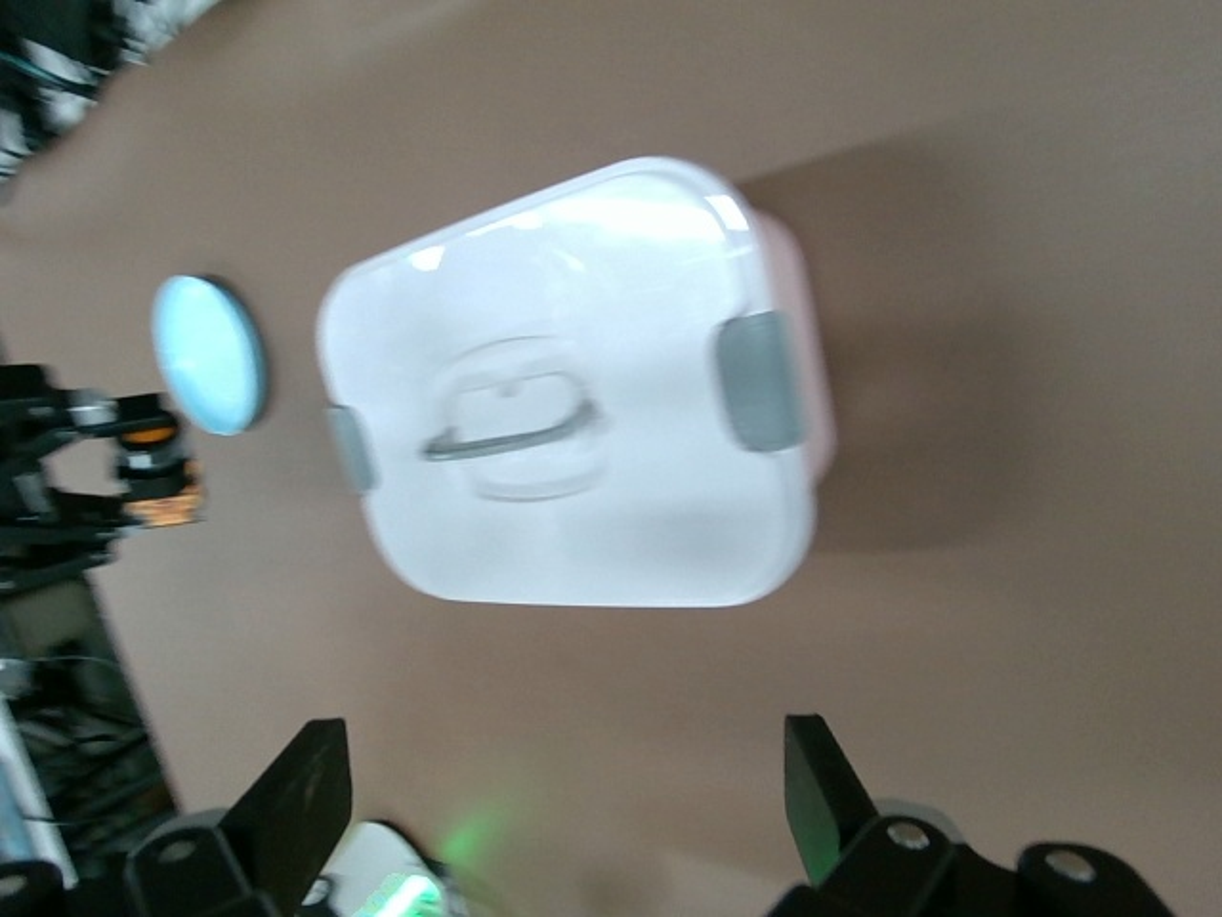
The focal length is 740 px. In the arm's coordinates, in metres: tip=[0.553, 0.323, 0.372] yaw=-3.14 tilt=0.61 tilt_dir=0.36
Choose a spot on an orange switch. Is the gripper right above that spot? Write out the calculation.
Orange switch: pixel (159, 465)
Spot straight below the gripper: (917, 397)
Error right in the picture ≈ -0.361 m
Error up in the picture ≈ -0.025 m
Picture right, in the arm's axes = (cos(yaw), sin(yaw)) = (cos(-3.14), sin(-3.14)) = (-1.000, -0.002)
Picture up, in the arm's axes = (-sin(yaw), cos(yaw)) = (0.002, -1.000)
Move = error right · picture right + error up · picture up = -0.361 · (-1.000, -0.002) + (-0.025) · (0.002, -1.000) = (0.361, 0.026) m
Target = tip + move = (0.553, 0.323) + (0.361, 0.026) = (0.914, 0.349) m
Distance to move = √(0.361² + 0.026²) = 0.362 m
Lined up (within 0.02 m)? 0.362 ≥ 0.02, so no
